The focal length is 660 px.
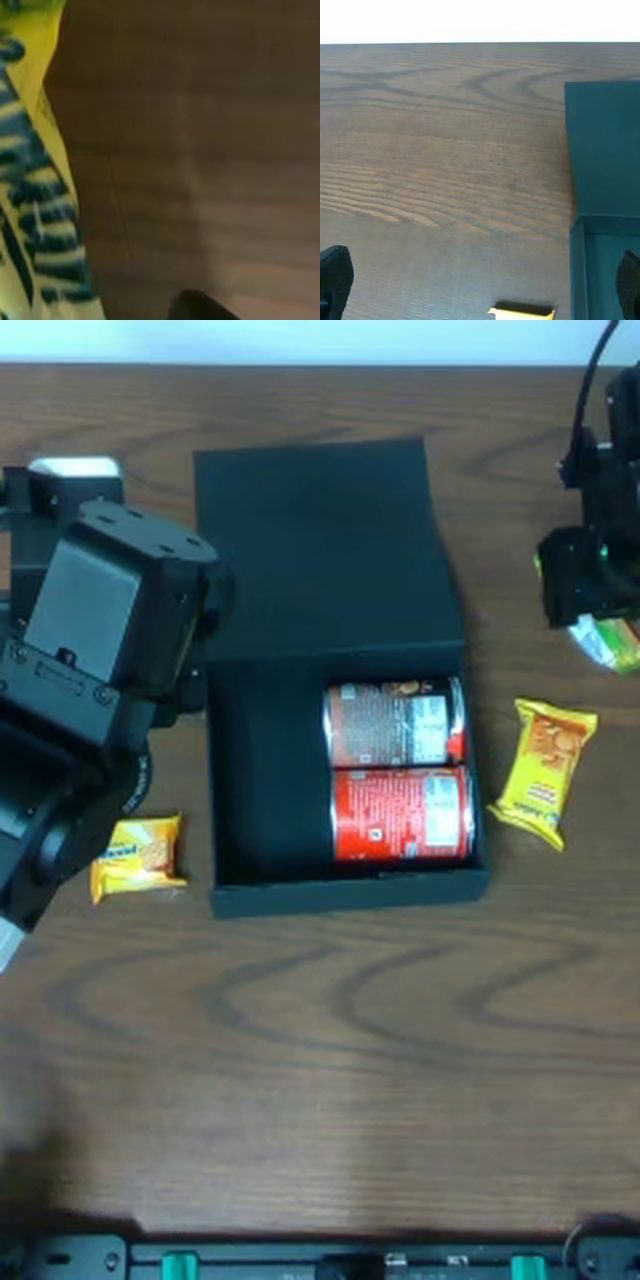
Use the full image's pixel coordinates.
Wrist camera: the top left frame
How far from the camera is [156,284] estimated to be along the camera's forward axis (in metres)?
0.130

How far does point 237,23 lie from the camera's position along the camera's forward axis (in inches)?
4.70

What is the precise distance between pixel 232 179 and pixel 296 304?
0.092ft

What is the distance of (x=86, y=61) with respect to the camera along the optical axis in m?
0.115

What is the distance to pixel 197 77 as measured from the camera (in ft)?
0.395

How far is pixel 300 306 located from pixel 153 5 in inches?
2.51

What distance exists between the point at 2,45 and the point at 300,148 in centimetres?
6.5

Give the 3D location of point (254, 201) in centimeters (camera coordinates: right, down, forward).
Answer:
(1.6, 0.7, 12.9)

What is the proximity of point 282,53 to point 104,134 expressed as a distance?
1.32 inches

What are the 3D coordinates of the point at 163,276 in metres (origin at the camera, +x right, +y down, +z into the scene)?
(0.000, 0.022, 0.130)

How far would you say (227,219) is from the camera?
0.129 metres

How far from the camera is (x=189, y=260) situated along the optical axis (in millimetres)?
130

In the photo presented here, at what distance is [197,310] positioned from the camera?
0.308 feet

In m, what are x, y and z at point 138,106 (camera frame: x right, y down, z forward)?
(-0.004, -0.009, 0.120)

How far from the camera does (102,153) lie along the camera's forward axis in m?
0.120

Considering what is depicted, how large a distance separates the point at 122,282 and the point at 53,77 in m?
0.041

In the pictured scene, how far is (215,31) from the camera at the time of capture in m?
0.119
